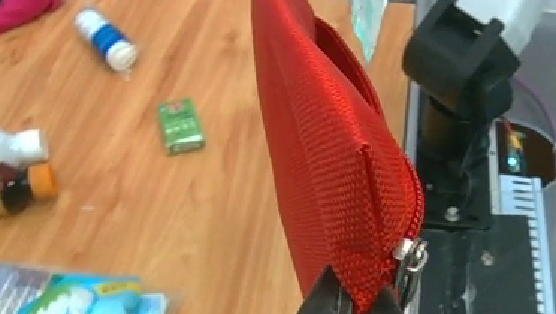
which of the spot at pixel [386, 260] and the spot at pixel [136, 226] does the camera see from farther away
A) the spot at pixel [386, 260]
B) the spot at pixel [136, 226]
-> B
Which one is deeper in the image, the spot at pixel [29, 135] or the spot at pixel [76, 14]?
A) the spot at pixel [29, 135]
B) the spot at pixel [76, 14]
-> B
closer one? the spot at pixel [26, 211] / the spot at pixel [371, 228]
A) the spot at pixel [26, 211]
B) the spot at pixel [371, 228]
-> B
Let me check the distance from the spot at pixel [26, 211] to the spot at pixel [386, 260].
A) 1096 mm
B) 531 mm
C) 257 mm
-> B
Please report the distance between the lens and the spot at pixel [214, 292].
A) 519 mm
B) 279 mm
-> A
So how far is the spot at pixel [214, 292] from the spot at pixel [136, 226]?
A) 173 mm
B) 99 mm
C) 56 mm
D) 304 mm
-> B
